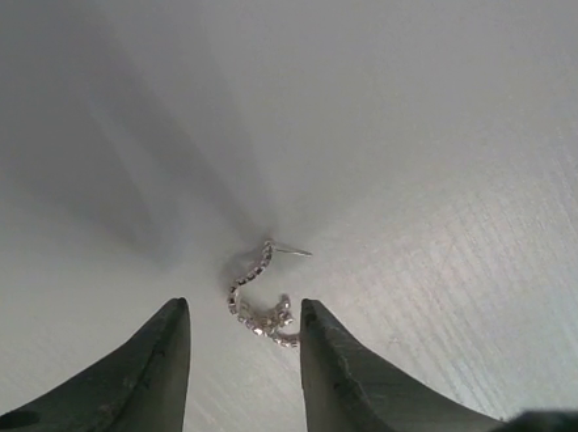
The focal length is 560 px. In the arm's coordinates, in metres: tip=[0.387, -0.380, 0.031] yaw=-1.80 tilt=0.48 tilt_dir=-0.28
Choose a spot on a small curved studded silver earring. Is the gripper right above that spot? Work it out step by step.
Small curved studded silver earring: pixel (268, 321)
Spot straight below the gripper: (242, 286)
Error right in the picture ≈ 0.008 m
Error up in the picture ≈ -0.012 m
Picture right, in the arm's axes = (cos(yaw), sin(yaw)) = (cos(-1.80), sin(-1.80)) = (-0.227, -0.974)
Picture up, in the arm's axes = (-sin(yaw), cos(yaw)) = (0.974, -0.227)
Move = error right · picture right + error up · picture up = 0.008 · (-0.227, -0.974) + (-0.012) · (0.974, -0.227) = (-0.014, -0.005) m
New position = tip + move = (0.387, -0.380) + (-0.014, -0.005) = (0.373, -0.385) m
Length of the move = √((-0.014)² + (-0.005)²) = 0.015 m
Lined up (within 0.02 m)? 0.015 < 0.02, so yes
